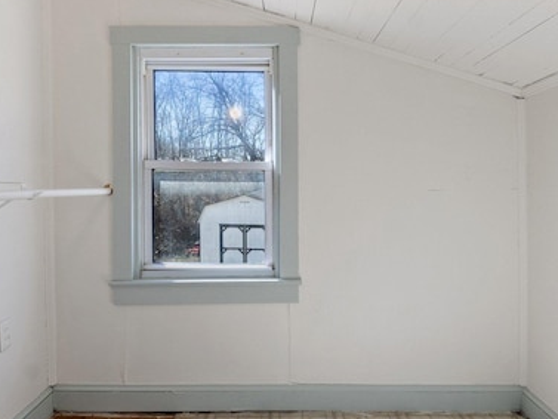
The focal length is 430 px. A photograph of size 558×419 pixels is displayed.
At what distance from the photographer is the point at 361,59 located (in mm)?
2101

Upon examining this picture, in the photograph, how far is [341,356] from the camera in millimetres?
2205

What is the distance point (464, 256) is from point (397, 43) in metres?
1.11

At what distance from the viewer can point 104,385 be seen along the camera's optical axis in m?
2.28

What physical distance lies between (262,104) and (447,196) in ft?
3.49

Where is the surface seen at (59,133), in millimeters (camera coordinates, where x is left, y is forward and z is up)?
(1079, 2206, 382)

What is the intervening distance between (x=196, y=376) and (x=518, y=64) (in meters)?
2.12

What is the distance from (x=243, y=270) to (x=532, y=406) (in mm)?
1550

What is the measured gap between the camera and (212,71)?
2262 mm

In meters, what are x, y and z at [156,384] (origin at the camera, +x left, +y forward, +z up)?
(0.60, 2.27, -0.86)

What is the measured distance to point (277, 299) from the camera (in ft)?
7.21

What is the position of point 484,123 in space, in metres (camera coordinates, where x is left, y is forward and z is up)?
(-1.04, 2.09, 0.44)

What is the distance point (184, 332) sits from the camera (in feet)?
7.36

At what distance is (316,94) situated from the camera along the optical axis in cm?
213

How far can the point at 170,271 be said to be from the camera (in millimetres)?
2301

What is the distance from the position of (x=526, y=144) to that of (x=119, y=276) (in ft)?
6.99

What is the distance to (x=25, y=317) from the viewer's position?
2076mm

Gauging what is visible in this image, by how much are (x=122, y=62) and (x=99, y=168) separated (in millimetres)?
535
